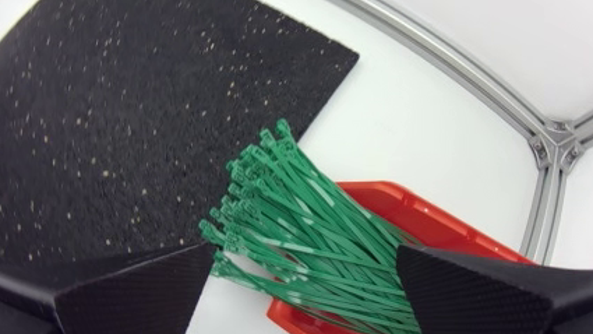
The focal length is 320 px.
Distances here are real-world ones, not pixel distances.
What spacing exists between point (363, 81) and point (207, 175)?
243 mm

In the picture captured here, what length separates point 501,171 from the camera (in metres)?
0.408

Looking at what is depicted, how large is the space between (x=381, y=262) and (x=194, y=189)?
0.211 meters

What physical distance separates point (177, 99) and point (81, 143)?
0.463ft

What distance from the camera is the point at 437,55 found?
1.457ft

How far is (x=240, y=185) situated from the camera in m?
0.264

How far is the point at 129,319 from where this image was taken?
5.7 cm

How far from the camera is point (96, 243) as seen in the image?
11.99 inches

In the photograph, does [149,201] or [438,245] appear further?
[149,201]

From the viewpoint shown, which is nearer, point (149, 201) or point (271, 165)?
point (271, 165)

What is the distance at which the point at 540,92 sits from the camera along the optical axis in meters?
0.396

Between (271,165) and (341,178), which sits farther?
(341,178)

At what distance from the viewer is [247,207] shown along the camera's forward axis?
259mm

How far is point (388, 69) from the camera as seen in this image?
0.437 m

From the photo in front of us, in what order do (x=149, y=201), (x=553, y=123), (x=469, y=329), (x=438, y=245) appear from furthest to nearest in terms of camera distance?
(x=553, y=123) → (x=149, y=201) → (x=438, y=245) → (x=469, y=329)

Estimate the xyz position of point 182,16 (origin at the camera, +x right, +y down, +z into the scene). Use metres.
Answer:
(-0.172, -0.224, 0.414)

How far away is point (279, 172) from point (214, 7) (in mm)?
311

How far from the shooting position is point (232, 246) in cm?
25.7

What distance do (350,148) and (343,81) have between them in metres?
0.099

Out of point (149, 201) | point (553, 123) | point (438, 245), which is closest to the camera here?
point (438, 245)

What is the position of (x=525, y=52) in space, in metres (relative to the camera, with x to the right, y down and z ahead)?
(0.344, -0.175, 0.365)

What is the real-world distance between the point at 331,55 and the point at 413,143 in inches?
6.44

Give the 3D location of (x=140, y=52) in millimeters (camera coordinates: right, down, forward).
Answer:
(-220, -160, 387)
